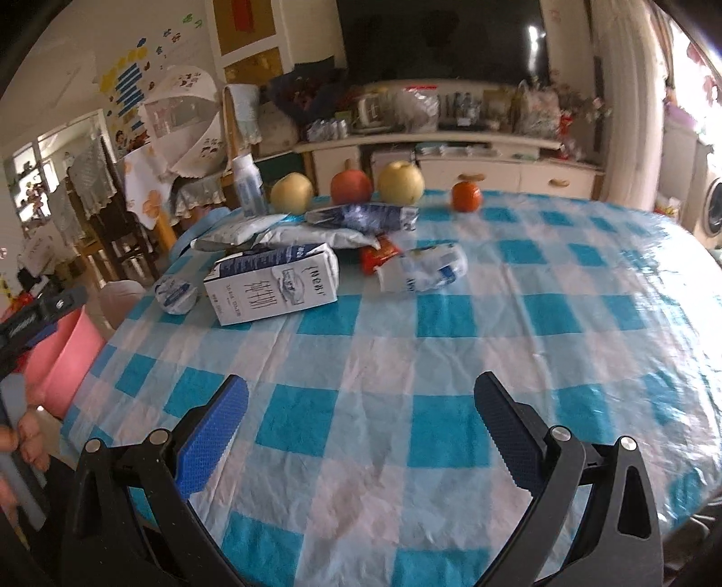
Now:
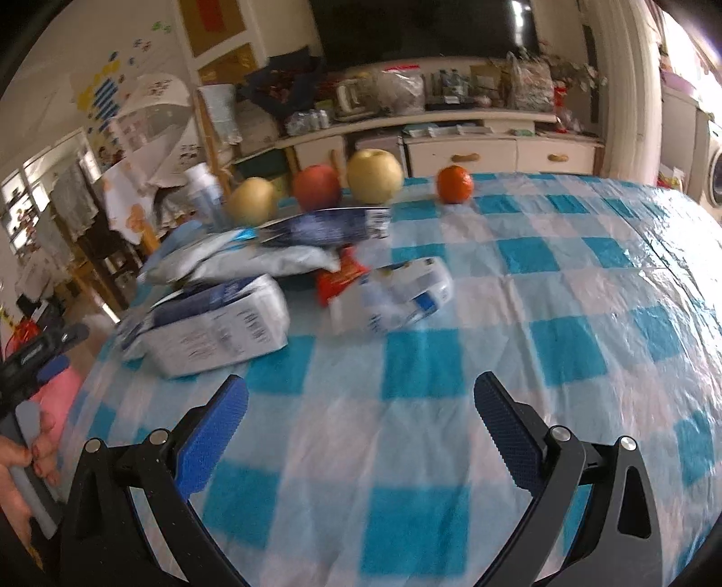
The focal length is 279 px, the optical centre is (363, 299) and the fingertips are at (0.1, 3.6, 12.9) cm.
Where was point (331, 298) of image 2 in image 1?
[376, 267]
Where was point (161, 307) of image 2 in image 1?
[227, 262]
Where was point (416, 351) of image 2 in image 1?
[440, 306]
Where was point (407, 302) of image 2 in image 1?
[434, 272]
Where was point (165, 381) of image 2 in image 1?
[216, 329]
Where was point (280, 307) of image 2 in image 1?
[337, 270]
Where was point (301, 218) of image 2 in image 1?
[350, 207]
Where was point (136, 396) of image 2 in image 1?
[181, 345]
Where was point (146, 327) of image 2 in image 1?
[211, 278]
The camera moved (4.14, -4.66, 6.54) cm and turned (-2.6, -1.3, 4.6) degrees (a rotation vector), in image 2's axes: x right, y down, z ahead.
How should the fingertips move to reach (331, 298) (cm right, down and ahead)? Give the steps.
Same point in image 1: (376, 267)
Lens distortion: small
With the camera's turn undone = (376, 267) rotated by (2.6, 1.3, -4.6) degrees = (379, 253)
Disparity in x = 379 − 331 = 48 px
Pixels from centre = 379 − 363 = 16 px
Depth = (focal length × move right − pixels from centre × move ahead) / disparity = (279 × 4.14 − 16 × 6.54) / 48 = (1155.06 − 104.64) / 48 = 1050.42 / 48 = 21.9 cm
Right of the camera = (x − centre x) × depth / focal length = (331 − 363) × 21.9 / 279 = -2.5 cm
Down from the camera = (y − centre y) × depth / focal length = (298 − 299) × 21.9 / 279 = -0.1 cm
Offset = (right, down, depth) − fingertips = (-2.5, -0.1, 21.9) − (0.1, 3.6, 12.9) = (-2.6, -3.7, 9.0) cm
Between the fingers? no
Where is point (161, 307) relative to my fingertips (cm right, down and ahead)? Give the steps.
Same point in image 1: (227, 262)
Lens distortion: too large to triangulate
Depth by eye ≈ 19.3 cm
Right of the camera ≈ -17.3 cm
Down from the camera ≈ 0.7 cm
Offset = (right, down, depth) − fingertips = (-17.3, 0.7, 19.3) − (0.1, 3.6, 12.9) = (-17.4, -2.9, 6.4) cm
Between the fingers? no
